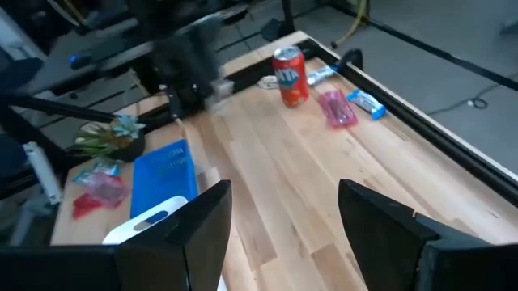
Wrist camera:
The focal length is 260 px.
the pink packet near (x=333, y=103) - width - 5.4 cm
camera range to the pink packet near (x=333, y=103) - 57.2 cm
